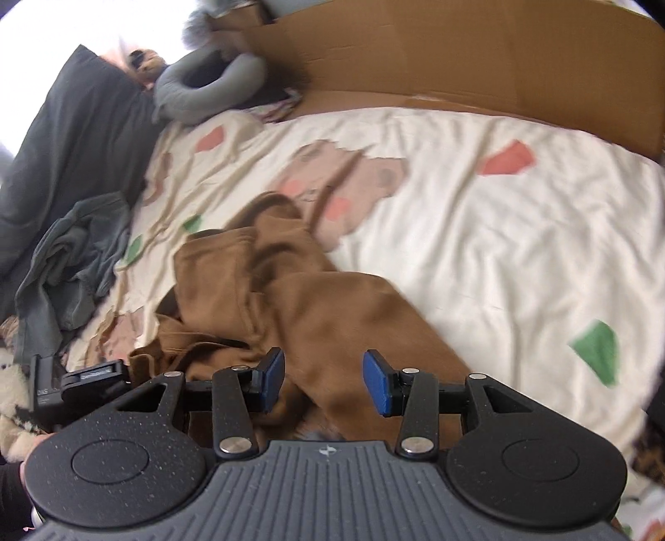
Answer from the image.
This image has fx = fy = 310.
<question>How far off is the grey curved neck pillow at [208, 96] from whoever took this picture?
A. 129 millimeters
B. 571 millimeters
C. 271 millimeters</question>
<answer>B</answer>
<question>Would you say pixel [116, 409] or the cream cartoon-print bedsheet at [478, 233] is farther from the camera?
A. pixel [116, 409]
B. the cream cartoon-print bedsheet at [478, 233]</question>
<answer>B</answer>
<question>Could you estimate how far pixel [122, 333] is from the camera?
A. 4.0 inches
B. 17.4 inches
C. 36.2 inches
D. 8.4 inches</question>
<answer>B</answer>
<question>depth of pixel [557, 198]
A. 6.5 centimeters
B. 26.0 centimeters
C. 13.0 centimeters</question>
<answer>B</answer>
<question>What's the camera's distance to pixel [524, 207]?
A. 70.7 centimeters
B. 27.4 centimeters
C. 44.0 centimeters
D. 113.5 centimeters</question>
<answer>B</answer>
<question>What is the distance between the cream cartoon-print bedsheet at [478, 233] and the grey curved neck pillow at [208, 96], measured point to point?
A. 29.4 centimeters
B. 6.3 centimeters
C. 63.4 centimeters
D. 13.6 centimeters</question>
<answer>C</answer>
